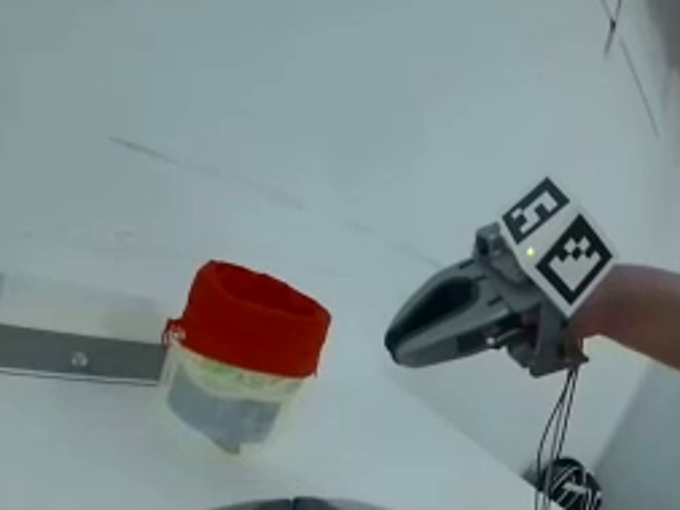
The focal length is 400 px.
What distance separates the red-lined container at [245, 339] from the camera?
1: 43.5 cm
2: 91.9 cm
1: 43.5 cm
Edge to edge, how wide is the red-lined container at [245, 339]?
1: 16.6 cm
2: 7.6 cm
1: 16.6 cm
